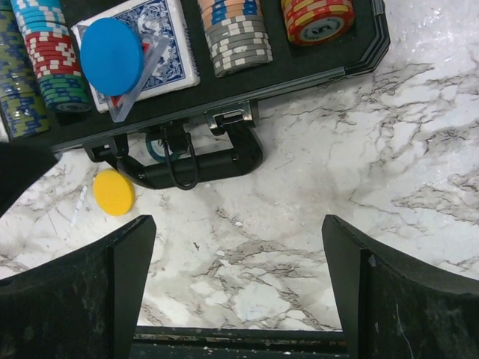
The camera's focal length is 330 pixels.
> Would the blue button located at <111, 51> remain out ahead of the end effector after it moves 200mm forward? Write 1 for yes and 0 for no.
0
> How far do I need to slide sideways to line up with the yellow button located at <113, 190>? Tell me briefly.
It comes to 138mm left.
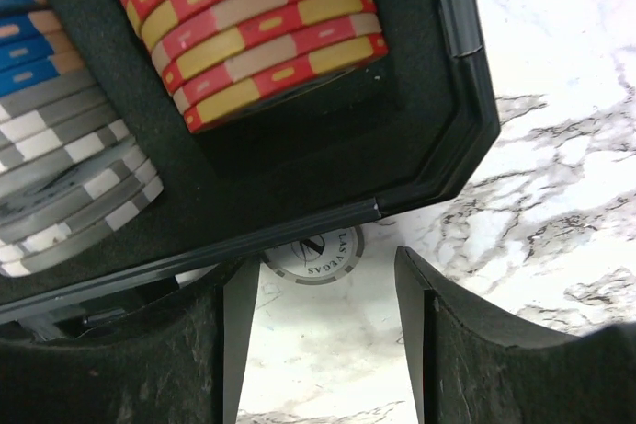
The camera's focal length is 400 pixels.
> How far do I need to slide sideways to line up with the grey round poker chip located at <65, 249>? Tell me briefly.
It comes to 46mm left.
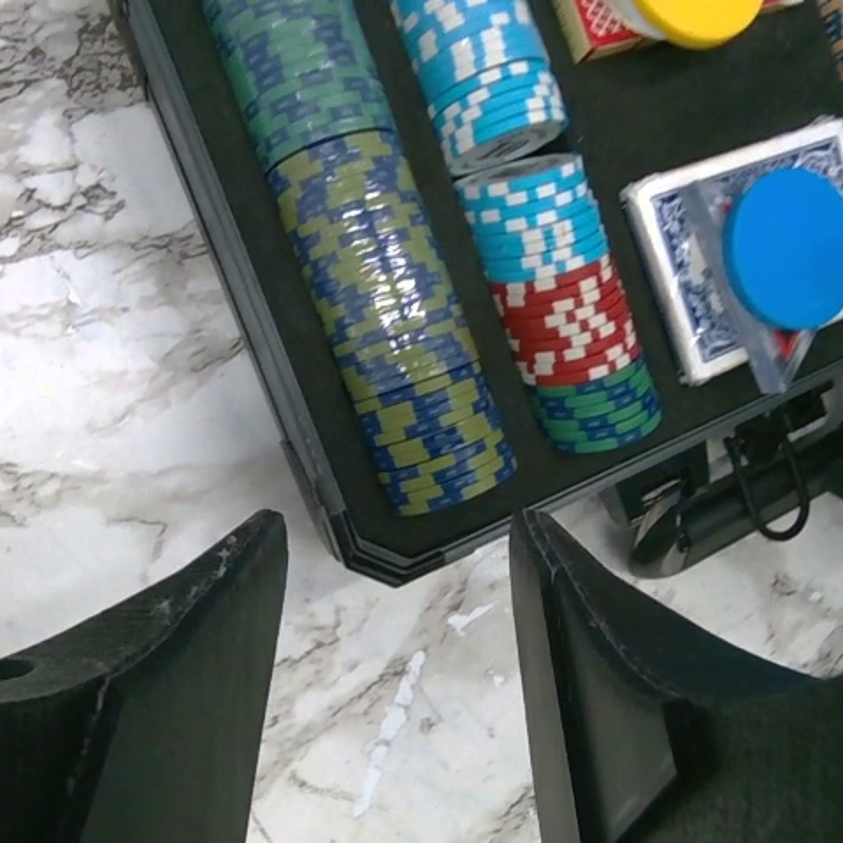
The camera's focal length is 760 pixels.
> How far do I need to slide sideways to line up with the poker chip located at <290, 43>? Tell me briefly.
It comes to 30mm left.
